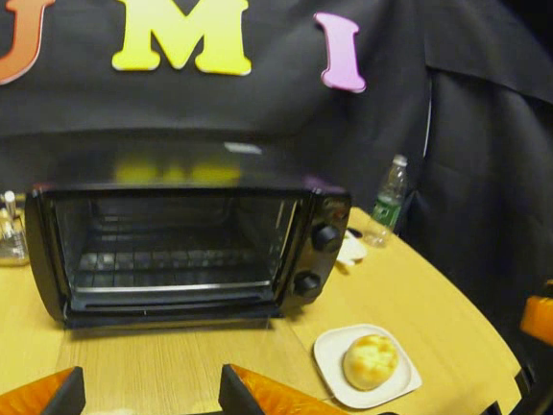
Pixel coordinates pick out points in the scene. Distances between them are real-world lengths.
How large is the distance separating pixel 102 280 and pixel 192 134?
1.578 feet

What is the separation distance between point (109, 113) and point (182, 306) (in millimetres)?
517

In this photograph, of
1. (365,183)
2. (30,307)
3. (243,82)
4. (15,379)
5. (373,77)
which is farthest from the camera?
(365,183)

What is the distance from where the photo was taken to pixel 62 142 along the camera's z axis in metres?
0.530

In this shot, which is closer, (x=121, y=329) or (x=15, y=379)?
(x=15, y=379)

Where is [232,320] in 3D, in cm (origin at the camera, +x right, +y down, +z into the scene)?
(-4.3, 14.3, 32.3)

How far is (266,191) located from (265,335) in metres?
0.185

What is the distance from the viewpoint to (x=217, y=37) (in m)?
0.640

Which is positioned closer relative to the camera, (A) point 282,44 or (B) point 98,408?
(B) point 98,408

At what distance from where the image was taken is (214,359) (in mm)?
273

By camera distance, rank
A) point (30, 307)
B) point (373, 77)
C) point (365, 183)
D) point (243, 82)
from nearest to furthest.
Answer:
point (30, 307), point (243, 82), point (373, 77), point (365, 183)

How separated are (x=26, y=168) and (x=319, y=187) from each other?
0.611 metres

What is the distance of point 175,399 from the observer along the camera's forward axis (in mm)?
215

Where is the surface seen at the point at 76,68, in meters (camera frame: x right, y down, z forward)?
(-0.391, -0.368, 0.503)

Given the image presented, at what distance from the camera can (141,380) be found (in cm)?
22.2

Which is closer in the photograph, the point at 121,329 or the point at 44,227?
the point at 44,227

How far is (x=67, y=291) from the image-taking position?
0.239m

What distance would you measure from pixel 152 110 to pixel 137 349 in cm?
56.4

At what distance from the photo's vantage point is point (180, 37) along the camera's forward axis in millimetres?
601

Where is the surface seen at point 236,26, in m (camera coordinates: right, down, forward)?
(-0.046, -0.514, 0.648)

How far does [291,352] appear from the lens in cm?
30.8

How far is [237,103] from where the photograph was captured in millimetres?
702

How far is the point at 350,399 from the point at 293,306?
16.0 cm
